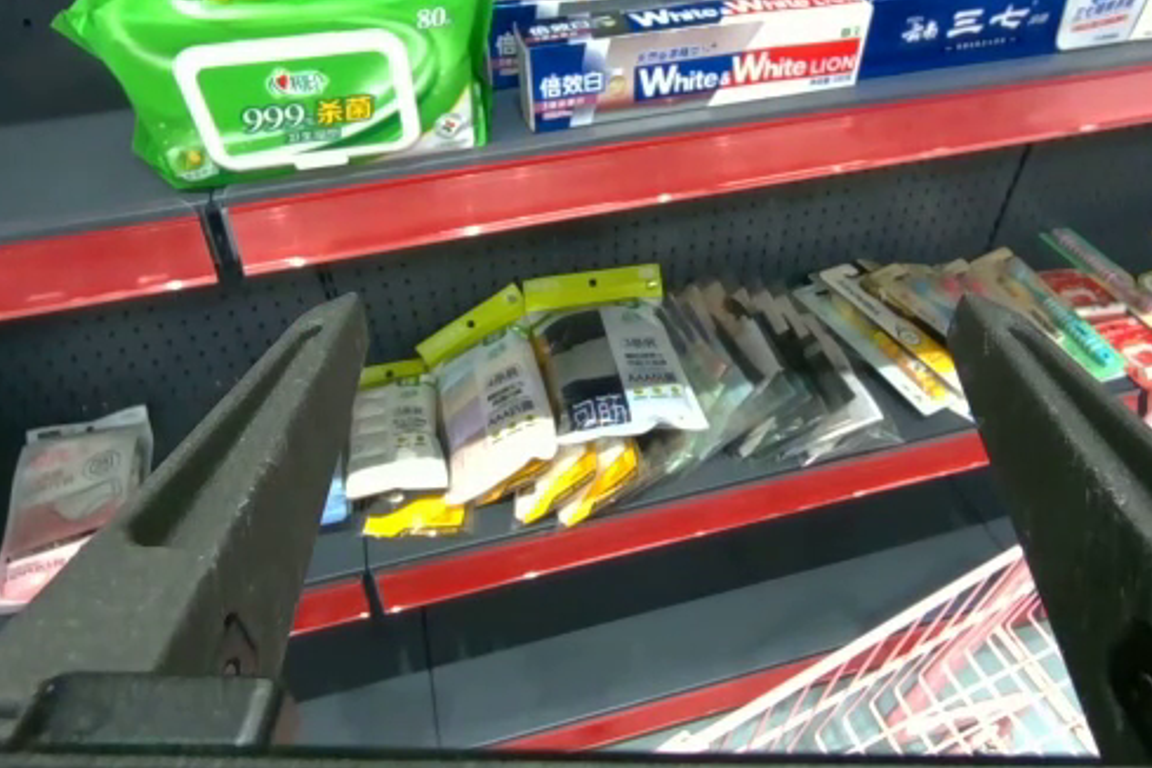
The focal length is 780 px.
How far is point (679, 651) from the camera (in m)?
1.02
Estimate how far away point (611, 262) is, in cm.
88.7
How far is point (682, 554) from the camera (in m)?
1.10
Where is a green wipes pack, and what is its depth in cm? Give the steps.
Pixel: (279, 55)
Edge pixels: (122, 85), (485, 49)
Size in pixels = √((485 − 122)² + (85 − 49)²) = 365 px
True size ≈ 18.5 cm
Depth = focal length × true size ÷ size in pixels = 780 × 18.5 ÷ 365 = 39.5 cm
